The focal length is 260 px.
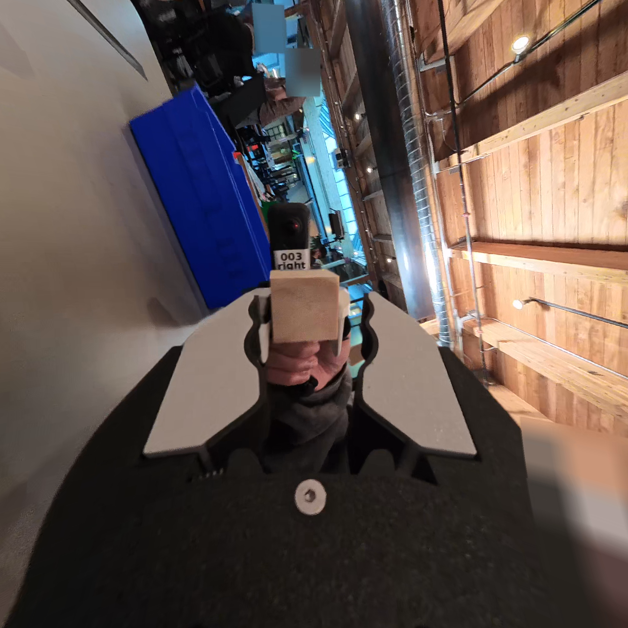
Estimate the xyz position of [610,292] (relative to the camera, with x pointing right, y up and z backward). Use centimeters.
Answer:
(272.5, 19.4, -242.4)

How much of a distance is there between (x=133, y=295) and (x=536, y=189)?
12.611 feet

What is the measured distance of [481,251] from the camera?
3.451m

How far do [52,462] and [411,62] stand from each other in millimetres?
4444

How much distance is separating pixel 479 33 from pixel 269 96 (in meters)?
2.409

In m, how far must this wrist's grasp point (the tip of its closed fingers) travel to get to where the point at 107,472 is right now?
0.106

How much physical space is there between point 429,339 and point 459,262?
482.6cm

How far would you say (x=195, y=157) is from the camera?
348 mm

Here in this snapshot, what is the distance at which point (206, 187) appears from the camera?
0.357 metres

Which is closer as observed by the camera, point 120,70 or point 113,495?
point 113,495

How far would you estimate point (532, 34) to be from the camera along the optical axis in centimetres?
237.6

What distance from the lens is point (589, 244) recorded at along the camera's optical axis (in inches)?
97.65

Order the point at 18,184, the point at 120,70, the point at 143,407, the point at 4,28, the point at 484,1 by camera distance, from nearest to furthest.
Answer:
the point at 143,407
the point at 18,184
the point at 4,28
the point at 120,70
the point at 484,1

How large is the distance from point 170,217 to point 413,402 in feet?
1.347

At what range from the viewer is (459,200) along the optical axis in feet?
12.936

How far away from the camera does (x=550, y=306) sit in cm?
310.4

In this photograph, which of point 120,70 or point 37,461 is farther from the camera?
point 120,70

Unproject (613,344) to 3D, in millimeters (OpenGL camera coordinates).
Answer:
(2912, -301, -2565)

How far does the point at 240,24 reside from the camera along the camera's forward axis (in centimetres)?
245.1

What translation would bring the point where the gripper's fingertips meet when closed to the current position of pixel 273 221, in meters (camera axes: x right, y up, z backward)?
(-0.041, 0.088, -0.136)

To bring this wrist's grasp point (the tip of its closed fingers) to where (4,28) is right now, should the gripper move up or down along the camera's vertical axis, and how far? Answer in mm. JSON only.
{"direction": "up", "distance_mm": 208}

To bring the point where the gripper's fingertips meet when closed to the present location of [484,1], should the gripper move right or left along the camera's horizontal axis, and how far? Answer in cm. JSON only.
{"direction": "right", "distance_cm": 160.1}

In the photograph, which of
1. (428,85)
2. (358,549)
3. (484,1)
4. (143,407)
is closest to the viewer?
(358,549)

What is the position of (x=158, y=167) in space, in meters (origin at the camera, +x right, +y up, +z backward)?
(-0.210, 0.197, -0.354)

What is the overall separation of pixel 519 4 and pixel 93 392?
4.153 metres

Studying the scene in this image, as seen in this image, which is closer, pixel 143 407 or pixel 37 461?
pixel 143 407

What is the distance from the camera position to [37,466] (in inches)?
5.33
